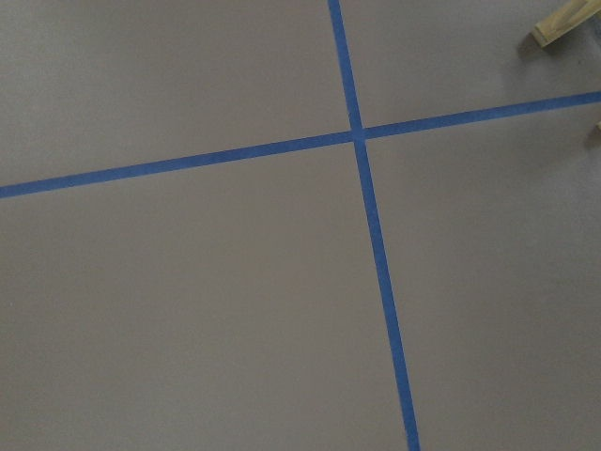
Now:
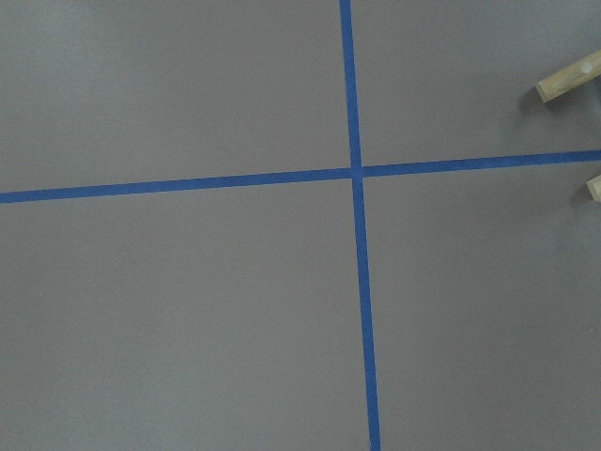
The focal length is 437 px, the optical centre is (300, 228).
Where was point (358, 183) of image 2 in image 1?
[360, 146]
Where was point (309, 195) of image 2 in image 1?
[309, 164]
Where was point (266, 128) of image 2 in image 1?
[256, 97]
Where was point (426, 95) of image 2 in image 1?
[422, 49]
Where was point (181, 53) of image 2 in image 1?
[158, 27]
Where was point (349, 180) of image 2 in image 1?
[351, 144]
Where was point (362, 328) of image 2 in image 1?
[382, 303]
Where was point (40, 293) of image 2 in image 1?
[14, 302]
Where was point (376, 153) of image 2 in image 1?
[376, 114]
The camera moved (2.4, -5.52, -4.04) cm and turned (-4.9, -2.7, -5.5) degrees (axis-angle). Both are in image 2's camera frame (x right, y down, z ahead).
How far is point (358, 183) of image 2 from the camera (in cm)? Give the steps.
Same point in image 1: (360, 146)
Lens distortion: small
Corrected for the turn = (360, 146) rotated by (4.9, 2.7, 5.5) degrees = (392, 113)
Shift in y = 113 - 183 = -70 px
Pixels from centre = 113 - 228 = -115 px
Depth = (focal length * move down - pixels from centre * move ahead) / shift = (437 * (-5.52) - (-115) * (-4.04)) / (-70) = (-2412.24 - 464.6) / (-70) = -2876.84 / (-70) = 41.1 cm
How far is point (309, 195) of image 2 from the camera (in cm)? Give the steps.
Same point in image 1: (309, 164)
Lens distortion: small
Corrected for the turn = (309, 164) rotated by (4.9, 2.7, 5.5) degrees = (338, 127)
Shift in y = 127 - 195 = -68 px
Pixels from centre = 127 - 228 = -101 px
Depth = (focal length * move down - pixels from centre * move ahead) / shift = (437 * (-5.52) - (-101) * (-4.04)) / (-68) = (-2412.24 - 408.04) / (-68) = -2820.28 / (-68) = 41.5 cm
